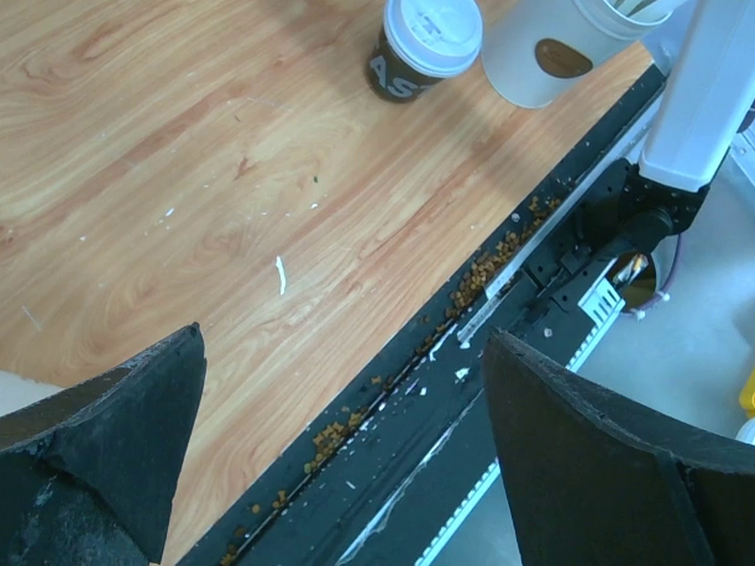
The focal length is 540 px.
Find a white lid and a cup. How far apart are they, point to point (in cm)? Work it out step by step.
White lid: at (431, 21), depth ≈ 44.1 cm
Cup: at (562, 31), depth ≈ 47.8 cm
Difference across the image ≈ 12.5 cm
Depth difference = 47.8 − 44.1 = 3.7 cm
Straight-line distance = √(difference across the image² + depth difference²) = √(12.5² + 3.7²) = 13.0 cm
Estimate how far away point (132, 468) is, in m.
0.10
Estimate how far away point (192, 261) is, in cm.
44.6
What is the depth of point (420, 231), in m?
0.52
